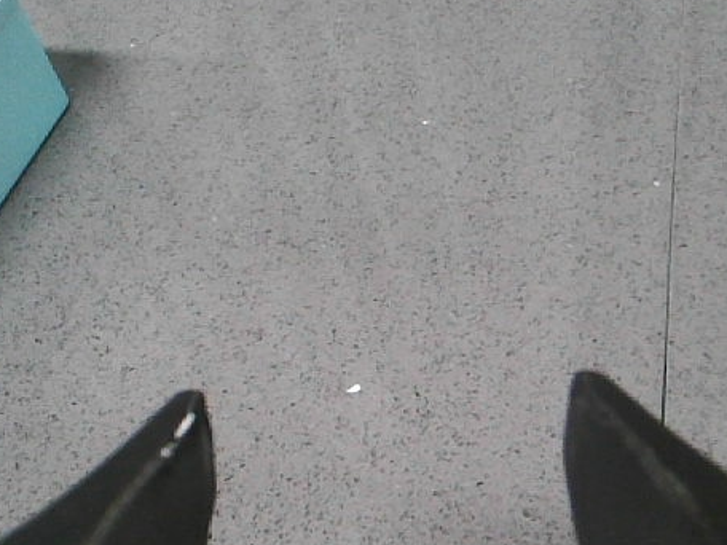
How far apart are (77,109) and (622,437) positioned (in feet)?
1.82

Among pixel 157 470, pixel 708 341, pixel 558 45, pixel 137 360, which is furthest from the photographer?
pixel 558 45

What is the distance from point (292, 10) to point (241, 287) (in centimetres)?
25.0

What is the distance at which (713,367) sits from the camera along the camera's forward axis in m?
0.39

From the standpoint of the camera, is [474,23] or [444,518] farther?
[474,23]

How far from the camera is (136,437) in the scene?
0.324ft

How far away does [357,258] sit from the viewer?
45.9 centimetres

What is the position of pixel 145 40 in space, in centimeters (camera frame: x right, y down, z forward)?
(-16.9, -18.0, 60.6)

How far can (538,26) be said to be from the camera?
21.30 inches

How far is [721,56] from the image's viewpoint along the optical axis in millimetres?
496

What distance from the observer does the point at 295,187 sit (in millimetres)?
498

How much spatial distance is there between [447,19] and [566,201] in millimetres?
185

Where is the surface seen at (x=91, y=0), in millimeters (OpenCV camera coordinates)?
(-224, -225, 646)

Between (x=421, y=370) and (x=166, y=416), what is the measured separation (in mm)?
316

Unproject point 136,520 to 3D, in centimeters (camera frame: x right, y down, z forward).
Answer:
(-2.3, 2.5, 8.4)

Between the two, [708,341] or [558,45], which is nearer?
[708,341]

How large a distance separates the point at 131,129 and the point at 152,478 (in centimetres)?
50.0

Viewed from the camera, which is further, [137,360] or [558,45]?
[558,45]

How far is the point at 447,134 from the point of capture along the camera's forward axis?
50.1 centimetres

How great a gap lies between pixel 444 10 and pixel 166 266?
274mm

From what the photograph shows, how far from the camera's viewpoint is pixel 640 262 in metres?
0.42

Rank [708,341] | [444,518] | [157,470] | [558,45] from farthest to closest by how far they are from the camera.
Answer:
[558,45] > [708,341] > [444,518] > [157,470]

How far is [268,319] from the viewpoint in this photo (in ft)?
1.47
